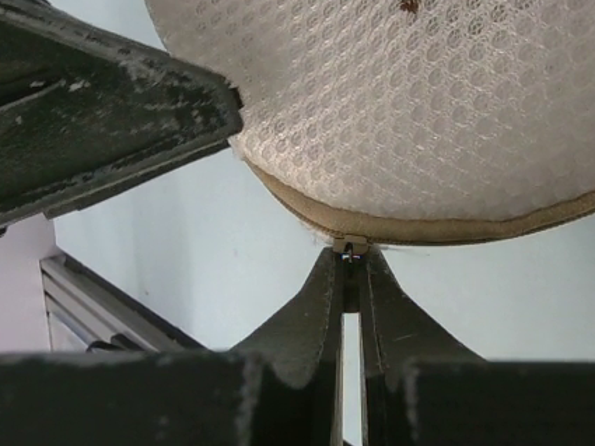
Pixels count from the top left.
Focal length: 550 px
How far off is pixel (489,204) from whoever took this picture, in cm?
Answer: 12.6 cm.
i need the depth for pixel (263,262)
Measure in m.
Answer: 0.377 m.
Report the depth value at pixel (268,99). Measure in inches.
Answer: 5.7 in.
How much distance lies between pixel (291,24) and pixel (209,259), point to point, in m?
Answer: 0.307 m.
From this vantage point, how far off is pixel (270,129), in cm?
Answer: 14.6 cm.
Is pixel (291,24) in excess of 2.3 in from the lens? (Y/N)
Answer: Y.
